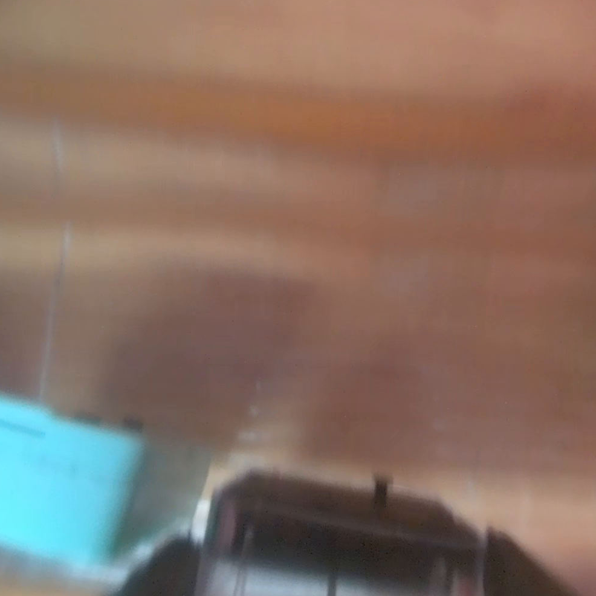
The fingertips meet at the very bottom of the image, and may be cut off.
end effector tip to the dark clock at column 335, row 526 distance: 1.8 centimetres.
